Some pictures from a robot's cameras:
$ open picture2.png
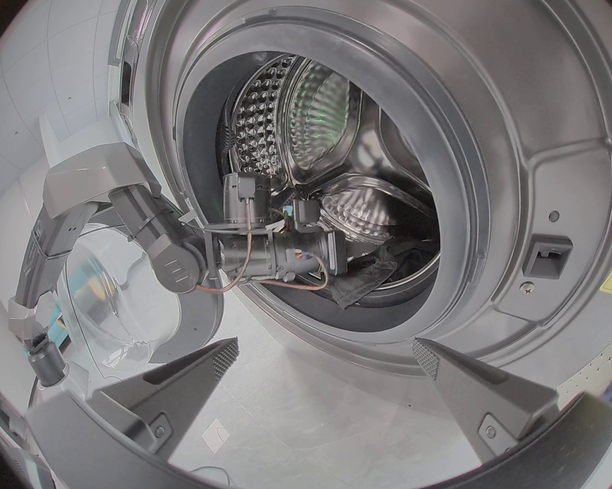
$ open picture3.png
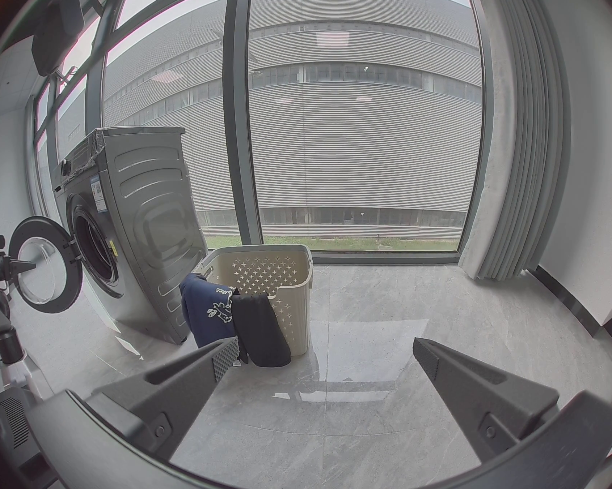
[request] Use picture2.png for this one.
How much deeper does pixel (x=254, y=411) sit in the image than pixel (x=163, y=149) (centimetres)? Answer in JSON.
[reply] {"value_cm": 21.4}
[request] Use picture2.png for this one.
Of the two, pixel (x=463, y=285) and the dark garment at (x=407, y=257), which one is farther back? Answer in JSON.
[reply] {"value": "dark garment at (x=407, y=257)"}
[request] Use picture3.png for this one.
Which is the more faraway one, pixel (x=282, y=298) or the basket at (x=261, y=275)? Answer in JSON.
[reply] {"value": "basket at (x=261, y=275)"}
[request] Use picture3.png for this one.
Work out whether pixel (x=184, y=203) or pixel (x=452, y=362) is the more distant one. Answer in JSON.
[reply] {"value": "pixel (x=184, y=203)"}
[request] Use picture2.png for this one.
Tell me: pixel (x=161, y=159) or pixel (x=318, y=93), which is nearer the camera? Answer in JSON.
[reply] {"value": "pixel (x=161, y=159)"}
